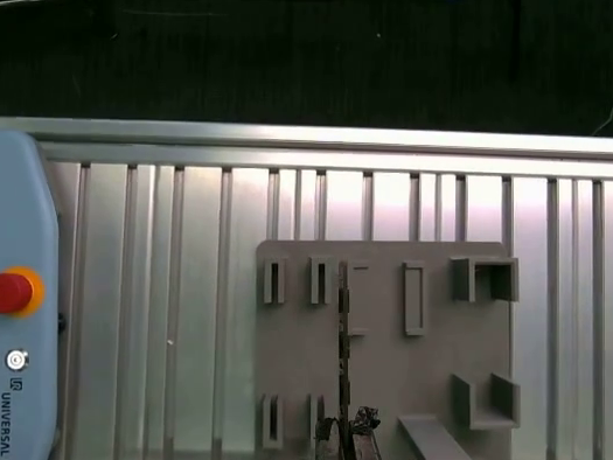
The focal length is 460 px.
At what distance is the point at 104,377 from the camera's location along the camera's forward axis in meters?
0.375

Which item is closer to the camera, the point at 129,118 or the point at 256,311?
the point at 256,311

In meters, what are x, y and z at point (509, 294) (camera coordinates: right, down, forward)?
(0.154, 0.049, 0.346)

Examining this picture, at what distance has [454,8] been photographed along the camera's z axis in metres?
1.281

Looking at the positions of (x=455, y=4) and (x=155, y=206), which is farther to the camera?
(x=455, y=4)

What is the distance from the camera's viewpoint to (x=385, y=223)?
38.9 centimetres

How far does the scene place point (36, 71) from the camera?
1.266 metres

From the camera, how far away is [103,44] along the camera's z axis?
1.271 m

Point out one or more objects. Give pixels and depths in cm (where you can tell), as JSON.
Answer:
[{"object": "holder plate", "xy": [384, 356], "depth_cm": 37.3}, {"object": "ram", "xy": [345, 333]}]

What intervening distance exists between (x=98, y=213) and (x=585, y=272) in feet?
1.360

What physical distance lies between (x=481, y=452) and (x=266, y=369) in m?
0.188

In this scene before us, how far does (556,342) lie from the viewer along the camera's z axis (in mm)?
382

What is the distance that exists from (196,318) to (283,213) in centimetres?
11.2

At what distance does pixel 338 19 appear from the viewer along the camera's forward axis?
1274 millimetres

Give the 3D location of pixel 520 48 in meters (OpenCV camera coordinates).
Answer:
(0.581, -0.494, 1.255)

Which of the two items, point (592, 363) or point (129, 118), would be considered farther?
point (129, 118)

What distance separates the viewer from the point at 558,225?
1.285ft

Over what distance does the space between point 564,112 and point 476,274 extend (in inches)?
43.59
